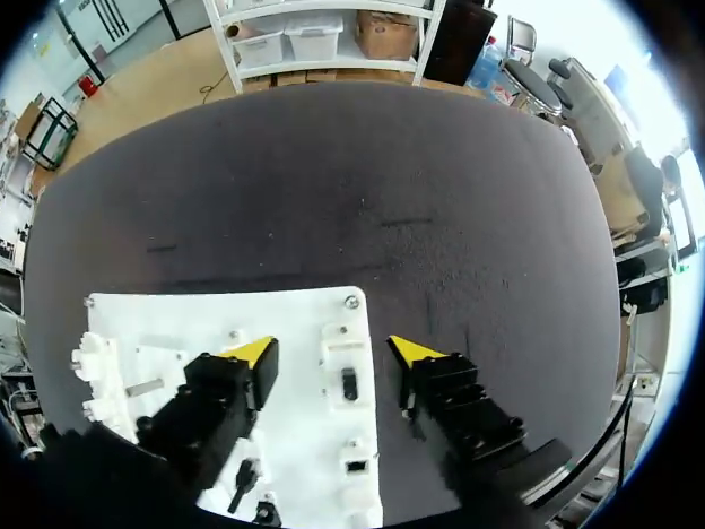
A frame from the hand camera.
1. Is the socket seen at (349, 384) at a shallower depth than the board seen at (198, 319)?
yes
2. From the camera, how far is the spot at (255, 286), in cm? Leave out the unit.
16.7
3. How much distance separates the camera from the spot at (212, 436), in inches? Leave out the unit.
1.8
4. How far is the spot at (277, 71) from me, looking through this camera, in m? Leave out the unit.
0.912
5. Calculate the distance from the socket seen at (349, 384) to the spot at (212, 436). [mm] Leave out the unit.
90
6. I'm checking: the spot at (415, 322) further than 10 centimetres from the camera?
yes
